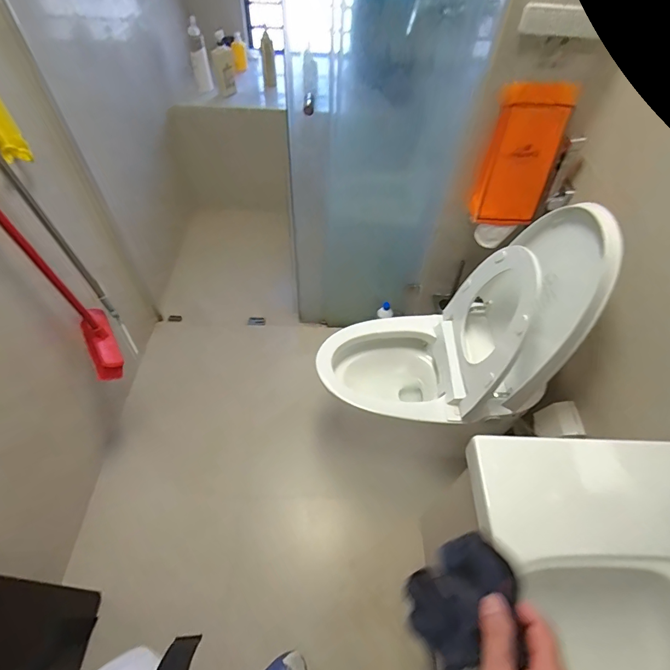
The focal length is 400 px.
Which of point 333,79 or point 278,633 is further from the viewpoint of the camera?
point 333,79

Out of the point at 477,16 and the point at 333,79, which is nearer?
the point at 477,16

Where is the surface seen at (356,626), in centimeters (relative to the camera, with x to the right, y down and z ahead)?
(6.4, 88.3, 121.7)

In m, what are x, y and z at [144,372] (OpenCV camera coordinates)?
(-0.795, 0.156, 1.673)

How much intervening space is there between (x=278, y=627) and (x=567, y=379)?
3.758 ft

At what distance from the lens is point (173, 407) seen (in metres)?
1.625

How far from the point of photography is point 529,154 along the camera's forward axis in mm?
1068

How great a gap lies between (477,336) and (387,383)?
34.3 centimetres

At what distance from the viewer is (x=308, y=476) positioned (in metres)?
1.513

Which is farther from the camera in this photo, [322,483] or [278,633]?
[322,483]

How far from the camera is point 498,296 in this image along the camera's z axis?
4.045 feet

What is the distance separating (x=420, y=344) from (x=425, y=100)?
96.2 cm

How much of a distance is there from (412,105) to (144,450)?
168.8cm

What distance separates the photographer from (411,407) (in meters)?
1.200

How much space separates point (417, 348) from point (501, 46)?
2.786ft

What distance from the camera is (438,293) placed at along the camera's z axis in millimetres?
1547

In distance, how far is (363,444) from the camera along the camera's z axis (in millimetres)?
1514

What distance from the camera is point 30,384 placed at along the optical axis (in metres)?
1.043

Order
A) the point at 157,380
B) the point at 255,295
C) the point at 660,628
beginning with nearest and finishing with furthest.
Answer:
the point at 660,628, the point at 157,380, the point at 255,295

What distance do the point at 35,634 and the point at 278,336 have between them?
1.205 metres

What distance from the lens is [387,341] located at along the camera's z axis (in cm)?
135.6

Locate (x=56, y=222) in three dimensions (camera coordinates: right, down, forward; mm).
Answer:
(-895, -361, 1288)

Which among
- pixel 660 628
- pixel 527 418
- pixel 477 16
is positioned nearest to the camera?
pixel 660 628
